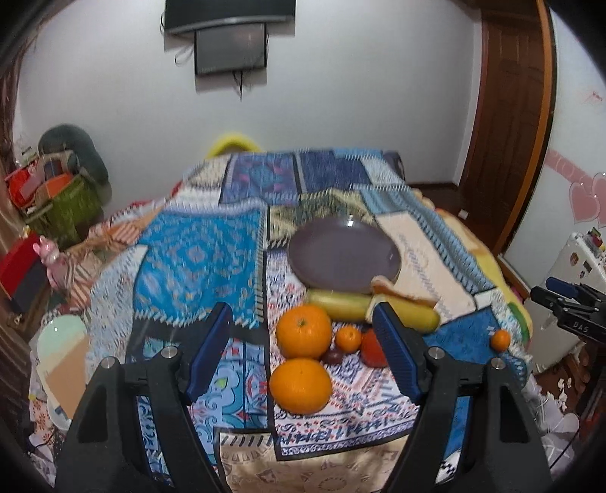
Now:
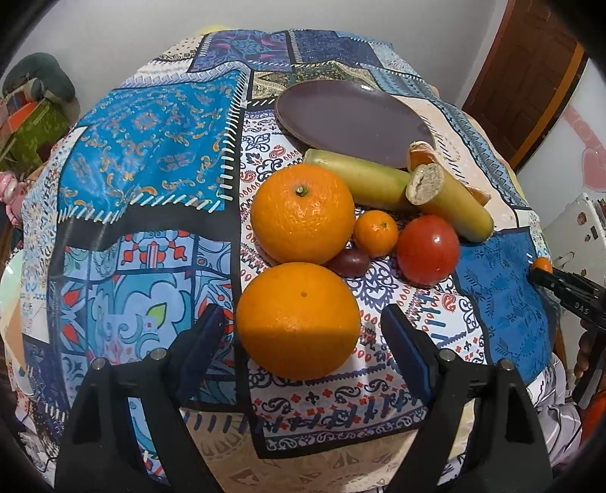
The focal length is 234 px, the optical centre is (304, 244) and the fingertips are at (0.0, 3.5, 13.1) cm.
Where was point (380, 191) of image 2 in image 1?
[350, 313]
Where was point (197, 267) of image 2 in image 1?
[246, 359]
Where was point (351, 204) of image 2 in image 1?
[329, 327]
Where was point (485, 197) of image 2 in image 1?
[431, 302]
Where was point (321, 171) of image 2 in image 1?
[312, 310]
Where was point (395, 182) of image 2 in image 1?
[361, 306]
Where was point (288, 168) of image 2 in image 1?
[296, 303]
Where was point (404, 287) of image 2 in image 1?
[366, 368]
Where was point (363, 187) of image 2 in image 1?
[340, 313]
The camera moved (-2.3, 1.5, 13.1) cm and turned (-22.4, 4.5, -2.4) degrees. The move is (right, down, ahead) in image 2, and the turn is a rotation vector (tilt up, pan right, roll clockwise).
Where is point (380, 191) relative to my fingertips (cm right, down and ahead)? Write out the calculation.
Match in image 1: (350, 313)
Lens distortion: small
Corrected for the turn = (350, 313) rotated by (22.4, -4.5, 2.4) degrees = (329, 221)
Parallax in x = 329 - 380 = -51 px
Pixels from centre = 329 - 304 = 25 px
Depth = (focal length × move right - pixels from centre × move ahead) / parallax = (234 × (-2.3) - 25 × 13.1) / (-51) = (-538.2 - 327.5) / (-51) = -865.7 / (-51) = 17.0 cm
Right of the camera ≈ 5.8 cm
Down from the camera ≈ -4.1 cm
Offset = (right, down, depth) - fingertips = (5.8, -4.1, 17.0) - (0.0, 3.5, 13.1) = (5.8, -7.6, 3.9) cm
Between the fingers? no
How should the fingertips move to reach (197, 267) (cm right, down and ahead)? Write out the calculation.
Match in image 1: (246, 359)
Lens distortion: large, but it mostly cancels out here
Corrected for the turn = (246, 359) rotated by (22.4, -4.5, 2.4) degrees = (230, 258)
Parallax in x = 230 - 197 = 33 px
Pixels from centre = 230 - 304 = -74 px
Depth = (focal length × move right - pixels from centre × move ahead) / parallax = (234 × (-2.3) - (-74) × 13.1) / 33 = (-538.2 - (-969.4)) / 33 = 431.2 / 33 = 13.1 cm
Right of the camera ≈ -6.4 cm
Down from the camera ≈ 1.4 cm
Offset = (right, down, depth) - fingertips = (-6.4, 1.4, 13.1) - (0.0, 3.5, 13.1) = (-6.4, -2.1, 0.0) cm
Between the fingers? no
